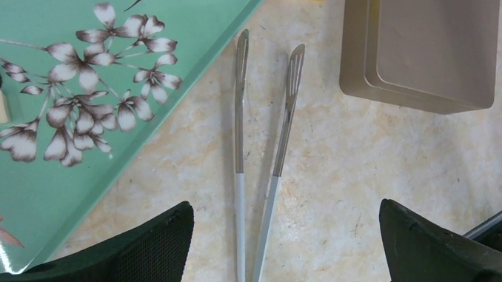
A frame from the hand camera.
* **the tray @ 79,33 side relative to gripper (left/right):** left
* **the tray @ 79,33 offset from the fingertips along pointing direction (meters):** 0.194
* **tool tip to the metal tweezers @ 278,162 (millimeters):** 208
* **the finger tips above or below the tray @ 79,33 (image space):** below
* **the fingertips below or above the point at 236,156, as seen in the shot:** below
